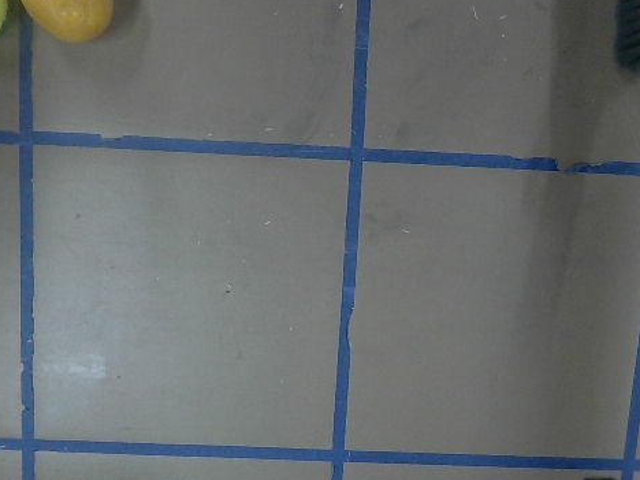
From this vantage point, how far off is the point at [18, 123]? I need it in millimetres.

479 millimetres

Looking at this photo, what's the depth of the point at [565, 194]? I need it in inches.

19.3 inches

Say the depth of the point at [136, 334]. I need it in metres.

0.495 metres

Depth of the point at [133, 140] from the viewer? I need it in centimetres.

48.1 centimetres

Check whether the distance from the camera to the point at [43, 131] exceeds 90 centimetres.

no

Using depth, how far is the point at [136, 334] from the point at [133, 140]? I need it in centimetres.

14.9 centimetres

